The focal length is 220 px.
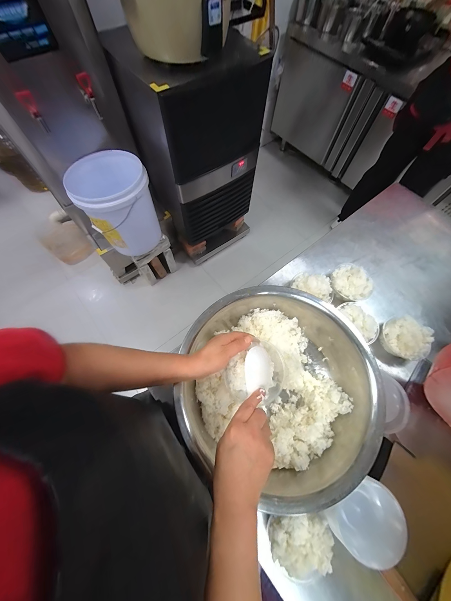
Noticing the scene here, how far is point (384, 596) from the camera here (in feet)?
1.264

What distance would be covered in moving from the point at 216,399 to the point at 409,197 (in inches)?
36.75

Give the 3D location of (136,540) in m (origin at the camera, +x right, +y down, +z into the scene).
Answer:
(-0.073, 0.196, 0.176)

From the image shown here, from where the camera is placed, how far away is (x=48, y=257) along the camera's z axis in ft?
4.780

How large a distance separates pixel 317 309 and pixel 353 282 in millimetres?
191

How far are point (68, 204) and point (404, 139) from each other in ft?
5.461

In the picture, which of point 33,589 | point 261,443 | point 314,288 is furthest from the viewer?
point 314,288

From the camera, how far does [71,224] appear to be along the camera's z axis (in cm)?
132.6

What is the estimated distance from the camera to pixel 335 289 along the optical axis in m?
0.586

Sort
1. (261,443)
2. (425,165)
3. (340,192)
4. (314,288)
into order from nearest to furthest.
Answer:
(261,443)
(314,288)
(425,165)
(340,192)

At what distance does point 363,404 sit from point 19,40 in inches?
51.08

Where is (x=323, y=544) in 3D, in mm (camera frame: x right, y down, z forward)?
(171, 425, 376)

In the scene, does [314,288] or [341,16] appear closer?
[314,288]

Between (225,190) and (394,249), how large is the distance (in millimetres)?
801

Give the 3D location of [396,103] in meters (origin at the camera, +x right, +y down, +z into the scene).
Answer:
(0.948, -1.091, 1.195)

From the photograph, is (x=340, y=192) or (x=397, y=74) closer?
(x=397, y=74)

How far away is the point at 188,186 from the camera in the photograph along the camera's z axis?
982 mm

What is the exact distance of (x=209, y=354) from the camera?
1.176 ft

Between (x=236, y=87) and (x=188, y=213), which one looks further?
(x=188, y=213)

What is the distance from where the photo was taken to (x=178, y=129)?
2.550 feet

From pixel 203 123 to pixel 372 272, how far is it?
772 mm

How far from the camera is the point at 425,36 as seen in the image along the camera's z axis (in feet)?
3.751

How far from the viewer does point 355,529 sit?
387 mm
